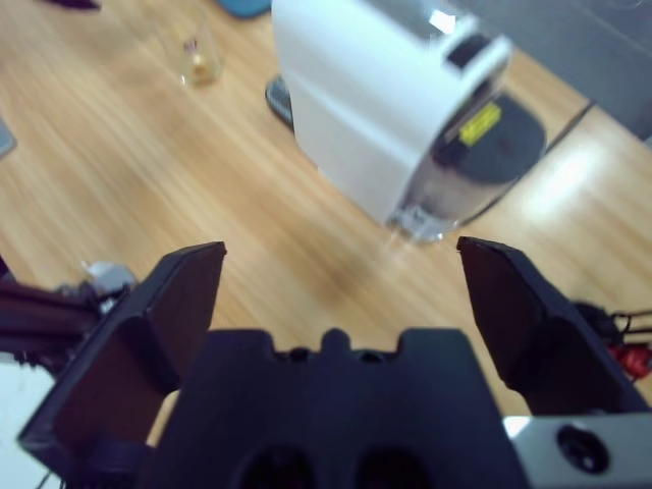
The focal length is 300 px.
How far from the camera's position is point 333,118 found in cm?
30.7

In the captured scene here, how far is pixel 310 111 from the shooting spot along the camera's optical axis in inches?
13.14

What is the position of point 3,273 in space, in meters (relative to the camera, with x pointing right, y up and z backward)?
(-0.430, -0.019, -0.378)

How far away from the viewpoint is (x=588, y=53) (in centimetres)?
157.5

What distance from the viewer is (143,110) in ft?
1.45

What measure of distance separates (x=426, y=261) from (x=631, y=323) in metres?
0.28

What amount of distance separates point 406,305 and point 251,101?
1.231ft

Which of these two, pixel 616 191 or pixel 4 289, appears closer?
pixel 4 289

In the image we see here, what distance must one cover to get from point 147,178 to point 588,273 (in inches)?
24.06

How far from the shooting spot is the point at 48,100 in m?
0.44

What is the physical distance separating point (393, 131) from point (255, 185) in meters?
0.23

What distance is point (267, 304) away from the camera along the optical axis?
0.37 metres

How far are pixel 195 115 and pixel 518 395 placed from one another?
0.56m

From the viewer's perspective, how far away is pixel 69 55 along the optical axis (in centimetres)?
46.7

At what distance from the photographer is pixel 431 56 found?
0.21 meters

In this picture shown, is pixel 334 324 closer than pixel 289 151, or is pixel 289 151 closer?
pixel 334 324

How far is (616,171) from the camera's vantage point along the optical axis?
454 millimetres

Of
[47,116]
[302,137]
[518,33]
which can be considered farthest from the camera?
[518,33]

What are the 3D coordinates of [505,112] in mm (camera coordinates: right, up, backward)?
(150, 128, -263)

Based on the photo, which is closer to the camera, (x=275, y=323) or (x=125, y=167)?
(x=275, y=323)

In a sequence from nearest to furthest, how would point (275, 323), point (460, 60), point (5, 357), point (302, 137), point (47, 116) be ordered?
1. point (460, 60)
2. point (5, 357)
3. point (275, 323)
4. point (302, 137)
5. point (47, 116)

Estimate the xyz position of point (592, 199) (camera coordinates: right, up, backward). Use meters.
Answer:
(0.378, 0.088, -0.438)

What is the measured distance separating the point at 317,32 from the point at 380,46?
60 mm
